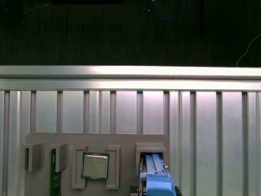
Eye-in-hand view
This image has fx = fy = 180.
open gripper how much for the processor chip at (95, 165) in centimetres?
Looks like 3.6 centimetres.
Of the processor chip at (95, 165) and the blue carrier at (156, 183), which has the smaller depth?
The blue carrier is nearer the lens.
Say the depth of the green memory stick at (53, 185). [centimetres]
The camera is 24.2 centimetres from the green memory stick at (53, 185).
